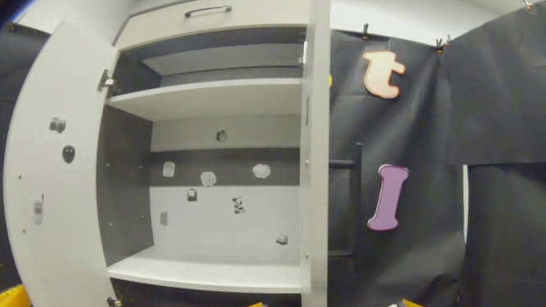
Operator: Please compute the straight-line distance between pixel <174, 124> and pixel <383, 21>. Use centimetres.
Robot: About 109.0 cm
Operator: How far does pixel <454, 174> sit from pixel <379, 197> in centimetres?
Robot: About 37.0 cm
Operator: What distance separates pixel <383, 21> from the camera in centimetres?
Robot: About 108.0 cm
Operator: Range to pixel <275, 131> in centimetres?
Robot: About 74.3 cm
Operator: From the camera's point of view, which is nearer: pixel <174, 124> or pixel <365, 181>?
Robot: Pixel <174, 124>
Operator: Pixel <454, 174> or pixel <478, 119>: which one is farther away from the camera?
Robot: Pixel <454, 174>
